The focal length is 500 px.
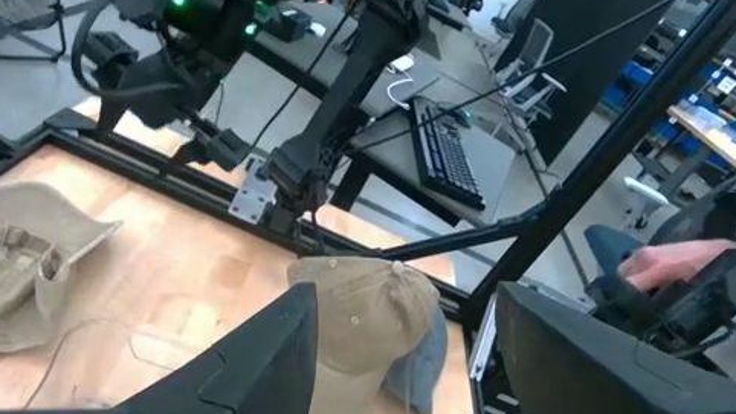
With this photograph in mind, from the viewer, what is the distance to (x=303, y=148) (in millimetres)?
736

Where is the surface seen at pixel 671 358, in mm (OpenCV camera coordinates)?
(42, 21, 69)

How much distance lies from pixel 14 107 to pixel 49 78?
34.3cm

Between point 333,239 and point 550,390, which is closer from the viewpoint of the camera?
point 550,390

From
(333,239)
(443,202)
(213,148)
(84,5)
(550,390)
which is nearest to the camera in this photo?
(550,390)

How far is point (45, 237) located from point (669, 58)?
31.44 inches

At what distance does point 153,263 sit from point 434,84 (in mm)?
1182

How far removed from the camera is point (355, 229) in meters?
0.927

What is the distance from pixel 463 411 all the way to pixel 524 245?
0.267 m

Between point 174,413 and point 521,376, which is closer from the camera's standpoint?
point 174,413

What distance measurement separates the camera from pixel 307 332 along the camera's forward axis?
9.2 cm

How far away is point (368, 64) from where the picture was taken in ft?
2.218

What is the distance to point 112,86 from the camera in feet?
1.492

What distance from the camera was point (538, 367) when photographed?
86 mm

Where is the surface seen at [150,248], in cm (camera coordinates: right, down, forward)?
(-29.6, 5.6, 66.3)

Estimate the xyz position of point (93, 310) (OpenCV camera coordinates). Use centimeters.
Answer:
(-31.1, 11.8, 55.0)

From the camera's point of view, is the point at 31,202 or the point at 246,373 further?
the point at 31,202

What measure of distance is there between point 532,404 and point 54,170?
766 millimetres

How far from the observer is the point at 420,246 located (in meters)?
0.813

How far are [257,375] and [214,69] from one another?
0.432 metres

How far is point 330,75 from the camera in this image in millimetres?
1109

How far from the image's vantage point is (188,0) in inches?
15.33

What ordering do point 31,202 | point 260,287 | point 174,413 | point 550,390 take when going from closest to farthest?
point 174,413 → point 550,390 → point 31,202 → point 260,287
